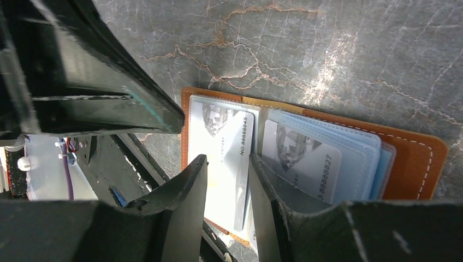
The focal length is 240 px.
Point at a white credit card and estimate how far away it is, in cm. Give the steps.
Pixel: (303, 159)
Opposite edges: (262, 146), (337, 177)
Apparent span = √((337 - 262)² + (177 - 146)²) = 81 px
Physical span ≈ 4.4 cm
Distance = focal length × physical span / apparent span = 240 × 4.4 / 81 = 13.0 cm
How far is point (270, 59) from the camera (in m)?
0.138
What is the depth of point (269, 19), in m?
0.135
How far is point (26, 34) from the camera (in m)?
0.114
